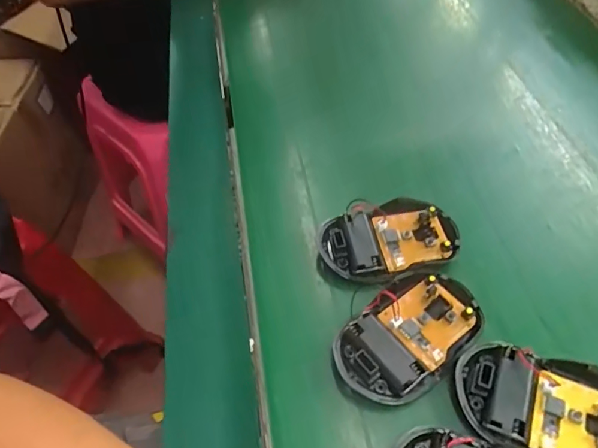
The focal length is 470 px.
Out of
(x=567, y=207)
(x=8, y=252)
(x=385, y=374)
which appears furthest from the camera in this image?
(x=8, y=252)

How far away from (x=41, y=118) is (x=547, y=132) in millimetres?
1181

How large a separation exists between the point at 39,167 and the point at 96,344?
0.66 metres

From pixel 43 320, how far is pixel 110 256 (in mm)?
716

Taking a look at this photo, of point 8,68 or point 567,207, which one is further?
point 8,68

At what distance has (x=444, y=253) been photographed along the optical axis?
1.049 ft

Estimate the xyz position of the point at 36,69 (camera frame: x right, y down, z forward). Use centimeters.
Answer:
(-70.7, -41.6, 125.5)

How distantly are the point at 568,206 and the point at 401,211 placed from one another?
0.13 m

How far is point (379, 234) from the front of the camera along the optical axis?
1.075ft

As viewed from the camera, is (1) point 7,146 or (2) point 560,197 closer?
(2) point 560,197

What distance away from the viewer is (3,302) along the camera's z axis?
2.079ft

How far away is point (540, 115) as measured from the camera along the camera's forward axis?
1.380ft

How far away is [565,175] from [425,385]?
0.723 feet

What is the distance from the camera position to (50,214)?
1375 mm

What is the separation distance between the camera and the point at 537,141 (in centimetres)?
40.0

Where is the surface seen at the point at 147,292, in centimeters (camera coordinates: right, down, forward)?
(-46.5, 21.1, 143.0)

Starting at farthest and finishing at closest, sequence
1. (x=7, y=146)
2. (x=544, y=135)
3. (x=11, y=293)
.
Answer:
(x=7, y=146)
(x=11, y=293)
(x=544, y=135)

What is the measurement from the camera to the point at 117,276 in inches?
55.26

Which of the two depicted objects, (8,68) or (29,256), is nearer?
(29,256)

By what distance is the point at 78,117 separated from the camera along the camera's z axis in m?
1.17

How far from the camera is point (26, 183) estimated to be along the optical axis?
1.32m

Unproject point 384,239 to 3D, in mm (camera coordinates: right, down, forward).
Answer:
(60, 11, 326)

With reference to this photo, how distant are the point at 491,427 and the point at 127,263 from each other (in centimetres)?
129.8
